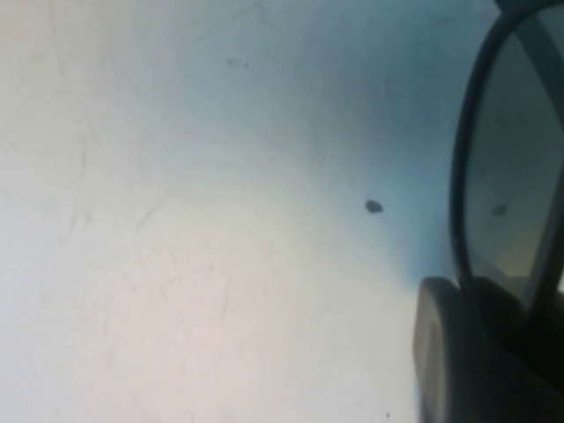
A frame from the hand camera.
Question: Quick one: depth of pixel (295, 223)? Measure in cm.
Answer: around 13 centimetres

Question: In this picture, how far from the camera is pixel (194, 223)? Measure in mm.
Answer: around 130 millimetres

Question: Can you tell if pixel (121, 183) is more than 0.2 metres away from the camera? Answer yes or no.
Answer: no

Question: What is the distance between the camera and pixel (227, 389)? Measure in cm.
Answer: around 15 centimetres

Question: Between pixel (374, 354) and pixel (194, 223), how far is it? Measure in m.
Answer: around 0.06 metres

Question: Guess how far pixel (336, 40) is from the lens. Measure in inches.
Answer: around 5 inches

